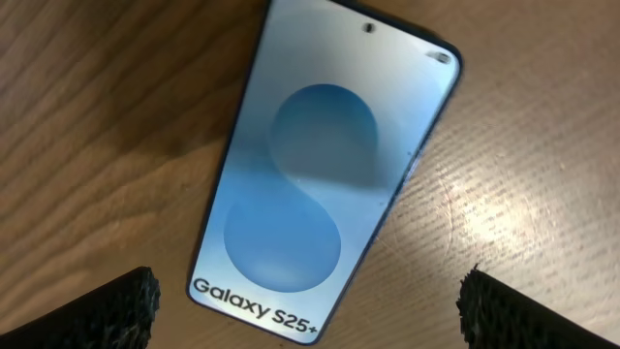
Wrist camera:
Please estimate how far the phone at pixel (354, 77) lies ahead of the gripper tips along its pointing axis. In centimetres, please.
Roughly 5.3 cm ahead of the tips.
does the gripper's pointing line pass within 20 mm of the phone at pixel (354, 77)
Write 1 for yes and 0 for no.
0
